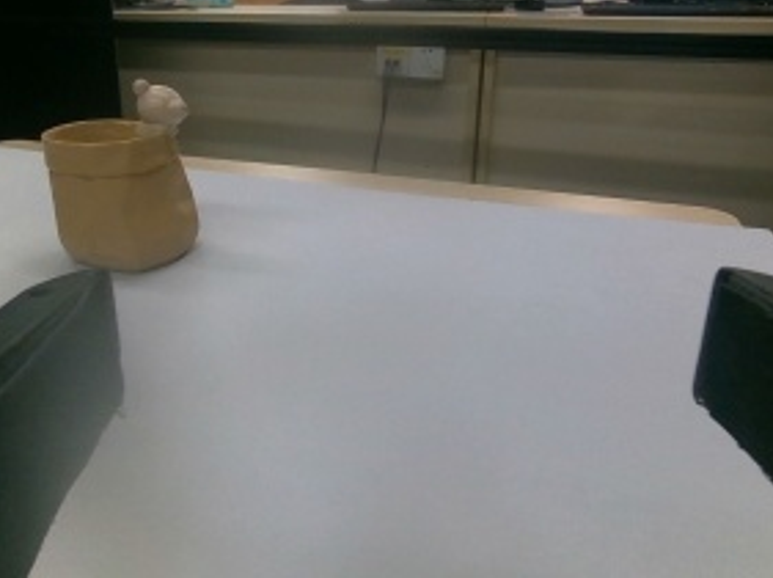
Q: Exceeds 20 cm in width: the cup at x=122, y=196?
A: No
